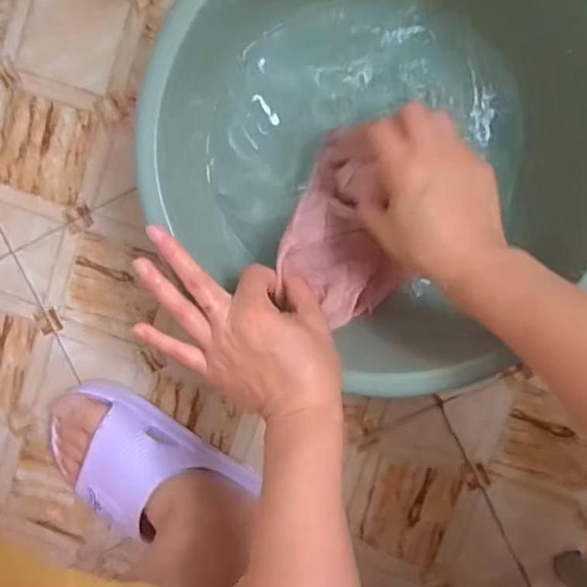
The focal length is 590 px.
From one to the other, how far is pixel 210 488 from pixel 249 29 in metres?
0.39

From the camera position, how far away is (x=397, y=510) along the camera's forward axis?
0.58 m

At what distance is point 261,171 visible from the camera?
50.6 cm

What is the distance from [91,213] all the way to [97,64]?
13.7 cm

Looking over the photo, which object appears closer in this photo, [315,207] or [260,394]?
[260,394]

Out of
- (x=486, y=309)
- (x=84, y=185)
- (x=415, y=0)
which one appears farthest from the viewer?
(x=84, y=185)

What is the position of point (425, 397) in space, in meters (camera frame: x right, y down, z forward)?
(0.118, 0.092, 0.564)

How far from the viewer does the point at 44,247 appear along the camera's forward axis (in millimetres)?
546

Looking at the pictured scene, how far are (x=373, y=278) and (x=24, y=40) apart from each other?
38.0cm

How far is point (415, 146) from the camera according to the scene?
396mm

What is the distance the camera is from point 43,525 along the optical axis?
0.60 metres

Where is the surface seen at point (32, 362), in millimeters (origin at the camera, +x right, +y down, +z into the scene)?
(-252, 65, 566)

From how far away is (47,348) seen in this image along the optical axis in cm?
56.4

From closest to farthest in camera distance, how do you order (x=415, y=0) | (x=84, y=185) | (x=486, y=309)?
(x=486, y=309), (x=415, y=0), (x=84, y=185)

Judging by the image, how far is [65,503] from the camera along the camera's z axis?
59.8cm

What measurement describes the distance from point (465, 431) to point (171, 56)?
41.2cm

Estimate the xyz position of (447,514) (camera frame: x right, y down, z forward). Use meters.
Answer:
(0.139, 0.200, 0.584)

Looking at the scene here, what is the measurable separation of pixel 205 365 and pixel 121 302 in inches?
6.90

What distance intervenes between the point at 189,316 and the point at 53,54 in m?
0.29

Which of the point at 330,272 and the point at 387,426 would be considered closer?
the point at 330,272

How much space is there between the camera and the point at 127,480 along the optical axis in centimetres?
52.5

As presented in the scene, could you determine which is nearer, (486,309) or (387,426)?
(486,309)

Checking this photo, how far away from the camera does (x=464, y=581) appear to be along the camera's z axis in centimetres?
59.4
